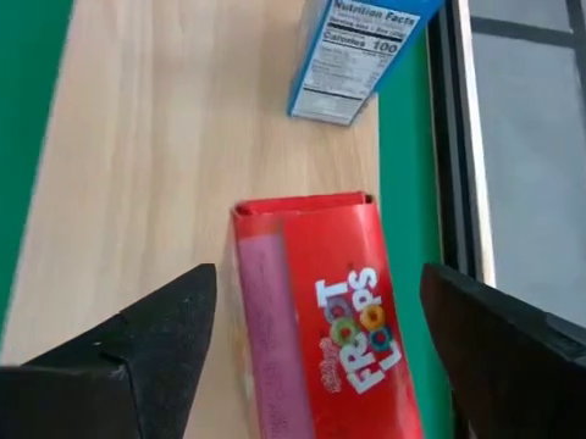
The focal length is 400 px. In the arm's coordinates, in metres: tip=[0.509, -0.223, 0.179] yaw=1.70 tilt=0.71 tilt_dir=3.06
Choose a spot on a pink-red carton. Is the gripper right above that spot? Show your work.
Pink-red carton: pixel (311, 306)
Spot straight below the gripper: (329, 284)
Offset right in the picture ~ -0.005 m
Offset up in the picture ~ -0.006 m
Picture right, in the arm's axes = (cos(yaw), sin(yaw)) = (cos(1.70), sin(1.70)) = (-0.129, 0.992)
Picture up, in the arm's axes = (-sin(yaw), cos(yaw)) = (-0.992, -0.129)
Move = offset right * picture right + offset up * picture up = -0.005 * (-0.129, 0.992) + (-0.006) * (-0.992, -0.129) = (0.007, -0.004) m
New position = tip + move = (0.509, -0.223) + (0.007, -0.004) = (0.516, -0.227) m
Length of the move = sqrt(0.007**2 + (-0.004)**2) = 0.008 m
Lined up (within 0.02 m)? 0.008 < 0.02, so yes
